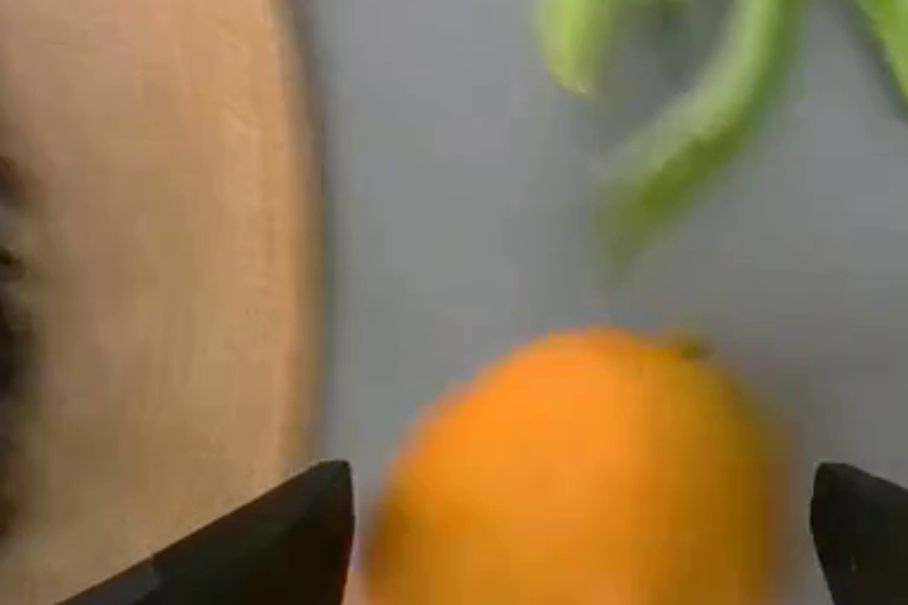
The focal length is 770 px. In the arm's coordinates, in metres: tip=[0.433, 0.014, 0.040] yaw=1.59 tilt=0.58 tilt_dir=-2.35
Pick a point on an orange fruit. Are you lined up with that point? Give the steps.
Orange fruit: at (559, 556)
Going straight down, the gripper lands at: (588, 495)
Error right in the image ≈ 0.003 m
Error up in the image ≈ -0.005 m
Image right, in the arm's axes = (cos(yaw), sin(yaw)) = (cos(1.59), sin(1.59)) = (-0.019, 1.000)
Image up, in the arm's axes = (-sin(yaw), cos(yaw)) = (-1.000, -0.019)
Move = error right × image right + error up × image up = 0.003 × (-0.019, 1.000) + (-0.005) × (-1.000, -0.019) = (0.005, 0.003) m
New position = tip + move = (0.433, 0.014) + (0.005, 0.003) = (0.438, 0.017) m
Distance to move = √(0.005² + 0.003²) = 0.006 m
Lined up (within 0.02 m)? 0.006 < 0.02, so yes
